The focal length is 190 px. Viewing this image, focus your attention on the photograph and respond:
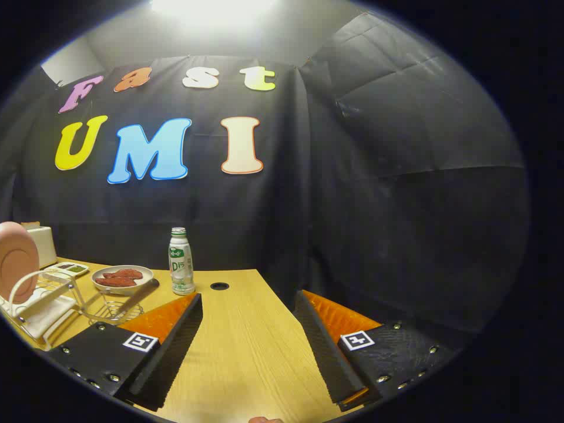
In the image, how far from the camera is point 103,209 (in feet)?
1.598

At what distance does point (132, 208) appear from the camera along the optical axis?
541mm

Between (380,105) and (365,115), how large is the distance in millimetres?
76

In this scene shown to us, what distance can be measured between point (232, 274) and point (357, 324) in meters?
0.490

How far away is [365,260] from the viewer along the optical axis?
52.3cm

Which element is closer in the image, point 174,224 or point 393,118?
point 393,118

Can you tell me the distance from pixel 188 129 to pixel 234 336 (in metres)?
0.777

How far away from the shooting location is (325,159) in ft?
2.238

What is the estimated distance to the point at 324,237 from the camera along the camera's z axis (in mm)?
677

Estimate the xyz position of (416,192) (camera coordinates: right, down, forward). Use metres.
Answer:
(0.367, -0.062, 0.427)

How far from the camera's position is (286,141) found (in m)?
0.759

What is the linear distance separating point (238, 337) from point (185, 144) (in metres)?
0.722

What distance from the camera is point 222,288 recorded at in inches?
15.74

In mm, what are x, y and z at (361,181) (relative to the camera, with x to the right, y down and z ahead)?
(251, -106, 563)

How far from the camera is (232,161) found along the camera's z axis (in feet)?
2.276

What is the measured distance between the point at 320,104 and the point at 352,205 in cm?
50.6

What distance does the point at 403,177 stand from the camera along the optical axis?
0.454 m

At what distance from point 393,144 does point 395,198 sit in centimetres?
18.4

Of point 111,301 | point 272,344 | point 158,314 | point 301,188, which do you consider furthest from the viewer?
point 301,188

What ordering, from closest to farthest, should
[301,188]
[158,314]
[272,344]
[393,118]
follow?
[158,314] < [272,344] < [393,118] < [301,188]

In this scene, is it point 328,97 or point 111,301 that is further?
point 328,97

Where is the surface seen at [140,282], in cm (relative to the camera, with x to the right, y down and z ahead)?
(-34.9, 20.7, 35.6)

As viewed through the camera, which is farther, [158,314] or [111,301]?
[111,301]
